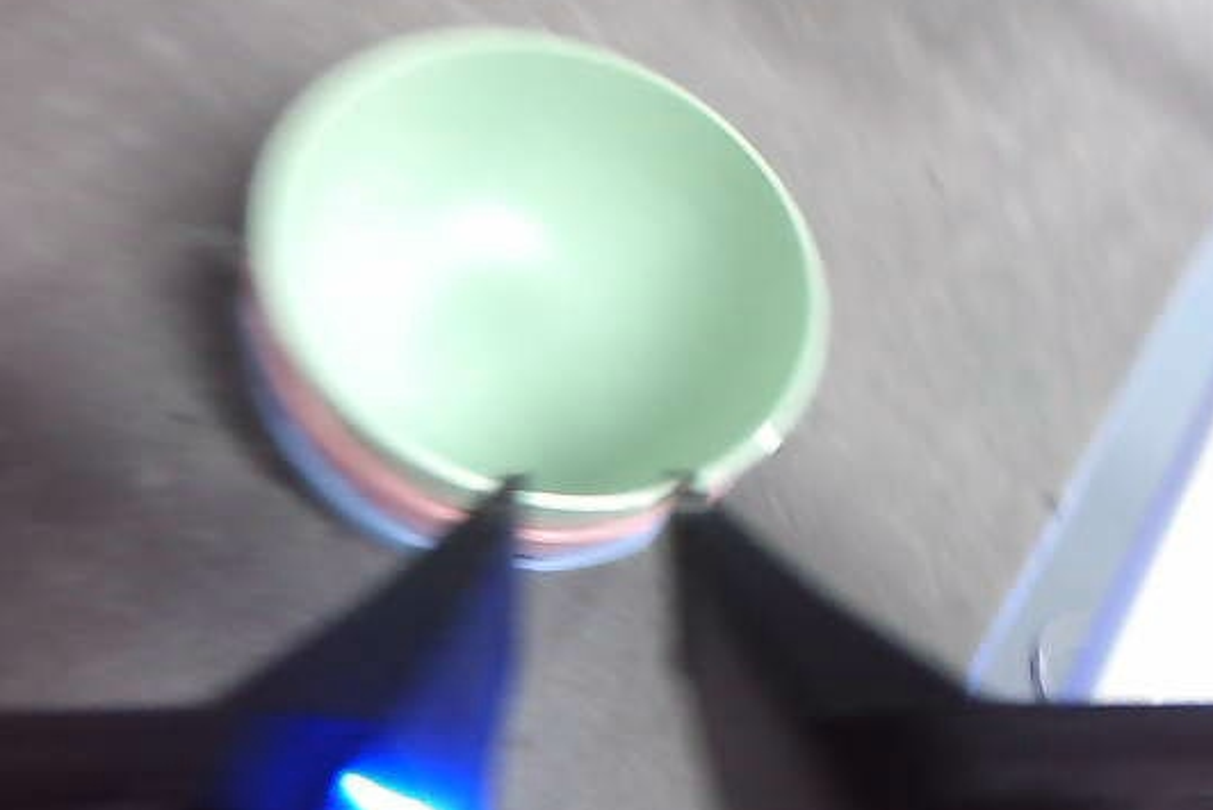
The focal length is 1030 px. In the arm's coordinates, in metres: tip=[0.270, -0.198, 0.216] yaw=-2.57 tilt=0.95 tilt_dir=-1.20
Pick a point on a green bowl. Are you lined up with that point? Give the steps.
Green bowl: at (536, 272)
Spot straight below the gripper: (409, 761)
Gap right in the image ≈ 0.026 m
Gap up in the image ≈ 0.151 m
Image right, in the arm's axes = (cos(yaw), sin(yaw)) = (cos(-2.57), sin(-2.57)) = (-0.841, -0.541)
Image up, in the arm's axes = (-sin(yaw), cos(yaw)) = (0.541, -0.841)
Move = gap right * image right + gap up * image up = 0.026 * (-0.841, -0.541) + 0.151 * (0.541, -0.841) = (0.060, -0.141) m
New position = tip + move = (0.270, -0.198) + (0.060, -0.141) = (0.330, -0.339) m
Length of the move = sqrt(0.060^2 + (-0.141)^2) = 0.153 m
Lined up (within 0.02 m)? 0.153 >= 0.02, so no
